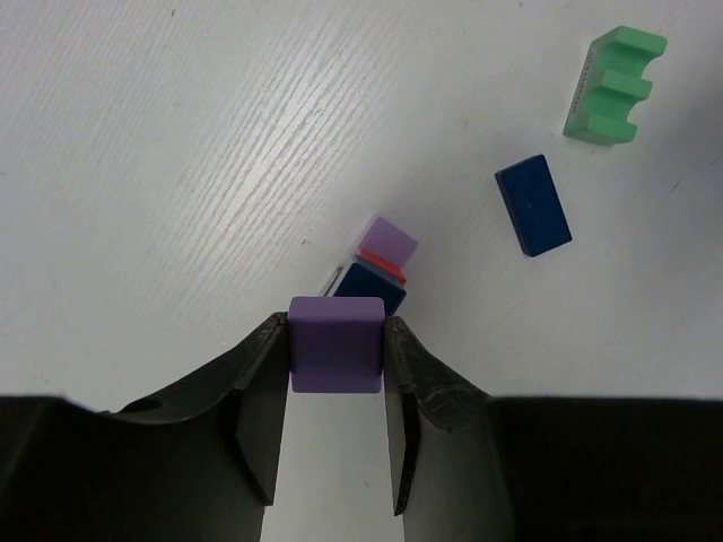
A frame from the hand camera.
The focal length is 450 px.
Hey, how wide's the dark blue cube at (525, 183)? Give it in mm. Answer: 32
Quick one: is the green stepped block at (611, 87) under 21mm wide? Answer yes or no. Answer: No
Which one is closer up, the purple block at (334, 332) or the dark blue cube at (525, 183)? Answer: purple block
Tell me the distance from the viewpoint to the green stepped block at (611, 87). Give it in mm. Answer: 256
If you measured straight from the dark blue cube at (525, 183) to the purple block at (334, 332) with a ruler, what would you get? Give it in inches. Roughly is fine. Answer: 8
